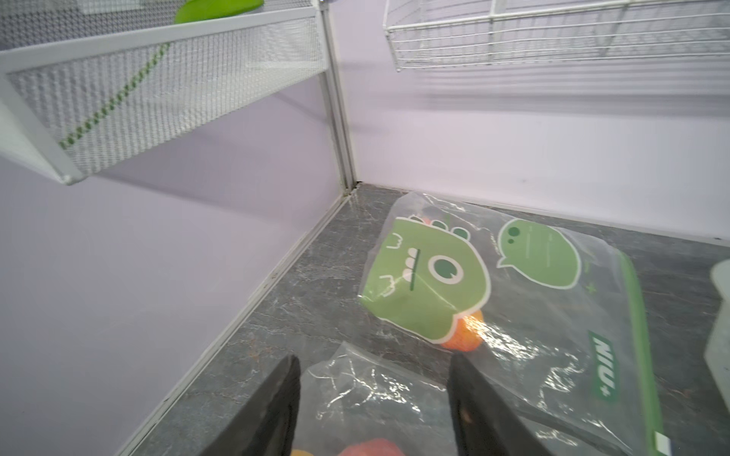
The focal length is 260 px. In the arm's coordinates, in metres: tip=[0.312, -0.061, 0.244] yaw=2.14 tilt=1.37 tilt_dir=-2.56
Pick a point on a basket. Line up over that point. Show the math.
Basket: pixel (521, 24)
Going straight down, the gripper lands: below the image
Offset right in the image: about 0.169 m
Offset up in the image: about 0.287 m
Image right, in the arm's axes = (cos(yaw), sin(yaw)) = (cos(2.14), sin(2.14)) = (-0.539, 0.842)
Image up, in the arm's axes = (-sin(yaw), cos(yaw)) = (-0.842, -0.539)
Move = offset right * image right + offset up * image up = 0.169 * (-0.539, 0.842) + 0.287 * (-0.842, -0.539) = (-0.333, -0.012) m
Goal = tip + move = (0.312, -0.061) + (-0.333, -0.012) = (-0.021, -0.073) m
Length of the move = sqrt((-0.333)^2 + (-0.012)^2) = 0.333 m
Lined up to begin with (within 0.02 m)? 0.333 >= 0.02, so no
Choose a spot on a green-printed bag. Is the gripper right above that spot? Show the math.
Green-printed bag: pixel (445, 269)
Going straight down, the gripper lands: below the image
Offset right in the image: about 0.085 m
Offset up in the image: about 0.181 m
Image right, in the arm's axes = (cos(yaw), sin(yaw)) = (cos(2.14), sin(2.14)) = (-0.539, 0.842)
Image up, in the arm's axes = (-sin(yaw), cos(yaw)) = (-0.842, -0.539)
Move = offset right * image right + offset up * image up = 0.085 * (-0.539, 0.842) + 0.181 * (-0.842, -0.539) = (-0.198, -0.026) m
Goal = tip + move = (0.312, -0.061) + (-0.198, -0.026) = (0.114, -0.087) m
Length of the move = sqrt((-0.198)^2 + (-0.026)^2) = 0.200 m
Lined up (within 0.02 m)? 0.200 >= 0.02, so no
